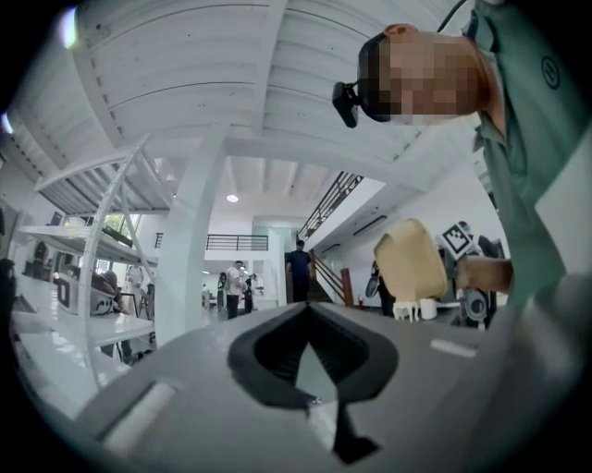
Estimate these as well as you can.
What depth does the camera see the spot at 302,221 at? 22.0 feet
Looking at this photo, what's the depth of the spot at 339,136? 5.0 feet
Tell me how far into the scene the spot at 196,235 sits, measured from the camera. 2.6 feet
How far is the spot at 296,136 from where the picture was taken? 4.7 feet
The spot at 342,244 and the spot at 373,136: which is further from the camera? the spot at 342,244
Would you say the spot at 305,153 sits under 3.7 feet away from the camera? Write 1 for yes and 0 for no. 0
